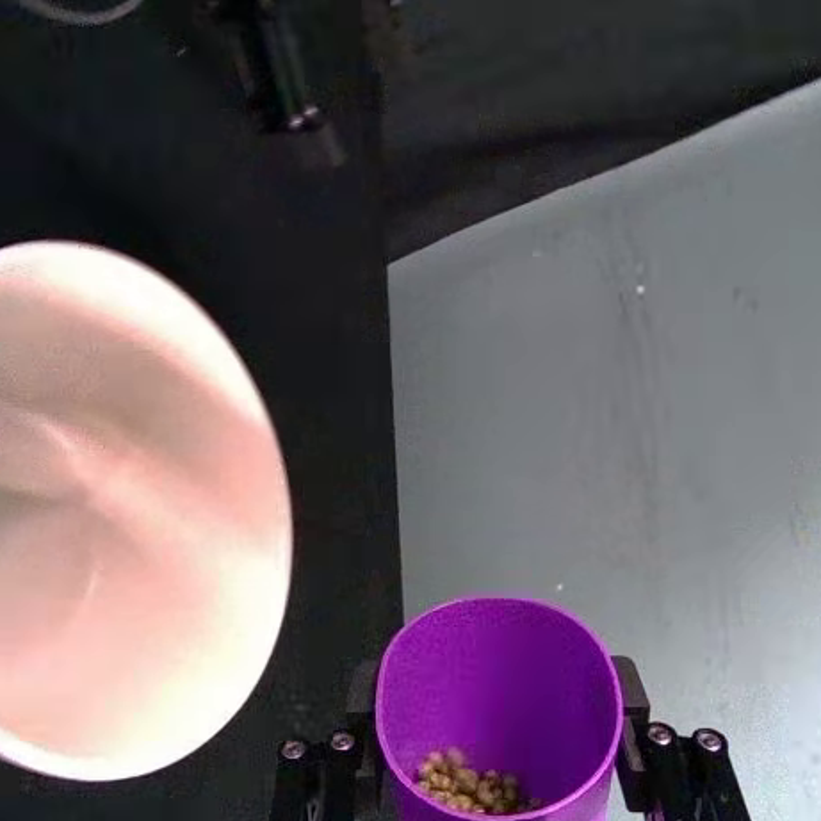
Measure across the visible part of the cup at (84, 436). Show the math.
Physical size ≈ 12.7 cm
Edges: (84, 246), (84, 779)
Apparent size = 779 − 246 = 533 px
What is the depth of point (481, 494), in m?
0.794
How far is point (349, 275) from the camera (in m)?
0.508
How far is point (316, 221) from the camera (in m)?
0.479
